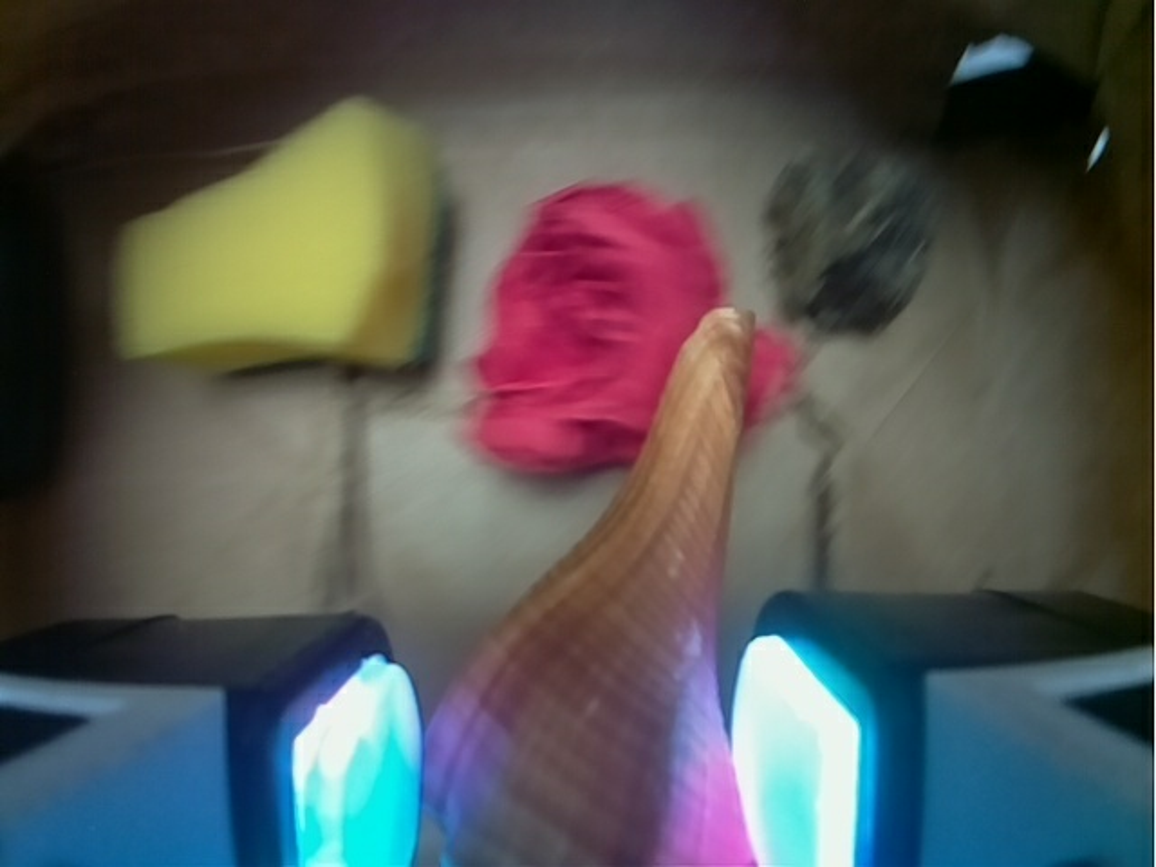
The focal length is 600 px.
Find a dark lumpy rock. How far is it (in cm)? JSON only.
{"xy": [849, 217], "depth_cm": 12.0}
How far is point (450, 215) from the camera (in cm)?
14.0
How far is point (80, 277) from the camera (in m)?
0.136
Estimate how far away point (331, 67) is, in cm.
13.4
